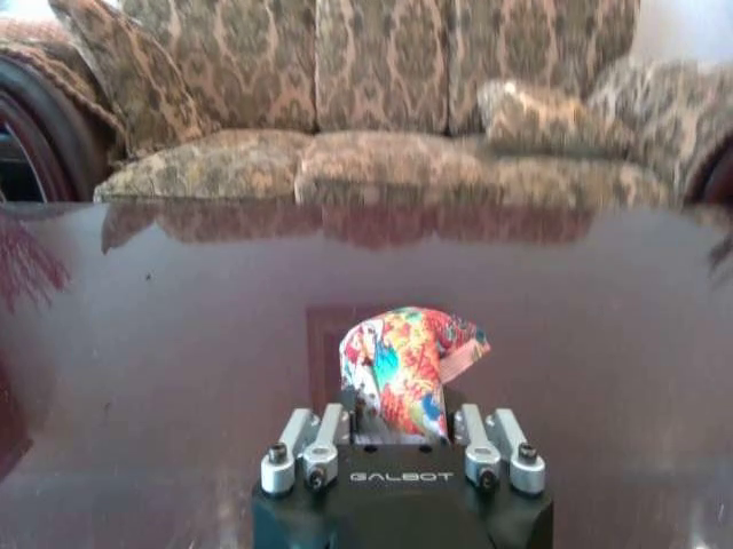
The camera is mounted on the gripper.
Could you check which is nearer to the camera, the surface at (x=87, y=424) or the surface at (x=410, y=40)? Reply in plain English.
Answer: Comparing the surface at (x=87, y=424) with the surface at (x=410, y=40), the nearer to the camera is the surface at (x=87, y=424).
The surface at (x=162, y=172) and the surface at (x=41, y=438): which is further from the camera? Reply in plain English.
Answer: Of the pair the surface at (x=162, y=172) and the surface at (x=41, y=438), the one farther out is the surface at (x=162, y=172).
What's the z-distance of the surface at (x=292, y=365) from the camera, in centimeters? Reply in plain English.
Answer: The camera is separated from the surface at (x=292, y=365) by 31.5cm.
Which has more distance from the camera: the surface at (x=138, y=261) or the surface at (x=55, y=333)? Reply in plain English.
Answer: In terms of distance to the camera, between the surface at (x=55, y=333) and the surface at (x=138, y=261) the larger belongs to the surface at (x=138, y=261).
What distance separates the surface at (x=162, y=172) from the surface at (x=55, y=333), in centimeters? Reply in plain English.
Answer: The straight-line distance between the surface at (x=162, y=172) and the surface at (x=55, y=333) is 76.7cm.
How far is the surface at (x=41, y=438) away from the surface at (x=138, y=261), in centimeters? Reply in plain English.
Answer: A straight line from the surface at (x=41, y=438) to the surface at (x=138, y=261) would be 23.8cm long.
